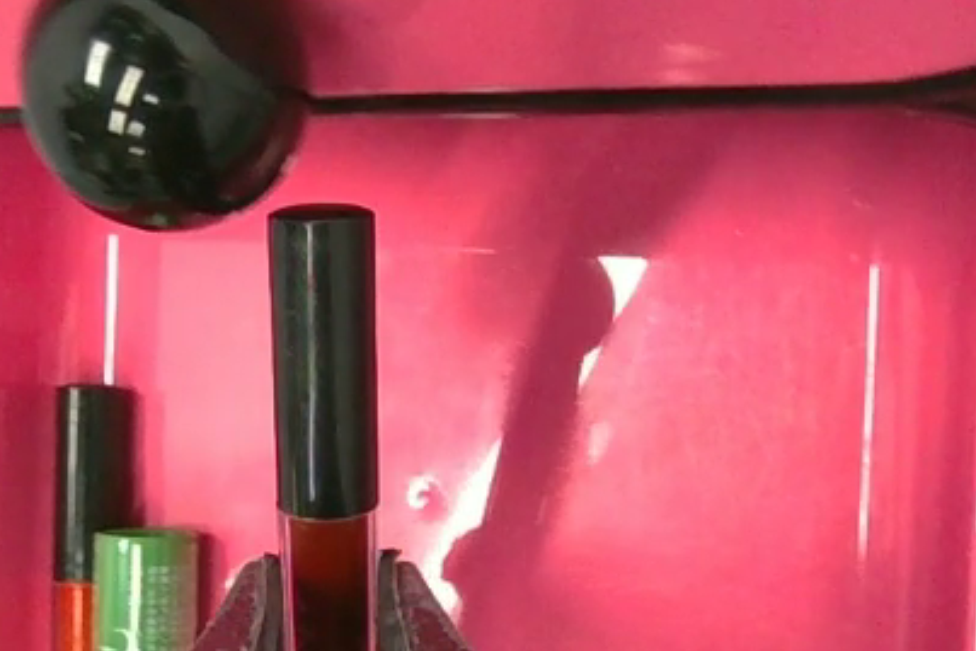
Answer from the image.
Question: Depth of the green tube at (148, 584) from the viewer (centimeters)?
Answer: roughly 19.4 cm

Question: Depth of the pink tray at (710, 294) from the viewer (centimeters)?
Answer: roughly 16.2 cm

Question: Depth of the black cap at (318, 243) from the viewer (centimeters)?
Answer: roughly 12.5 cm

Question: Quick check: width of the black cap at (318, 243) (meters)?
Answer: roughly 0.012 m

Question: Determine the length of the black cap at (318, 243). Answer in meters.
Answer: roughly 0.039 m

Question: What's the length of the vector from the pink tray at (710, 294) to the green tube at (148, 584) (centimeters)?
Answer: roughly 11.0 cm

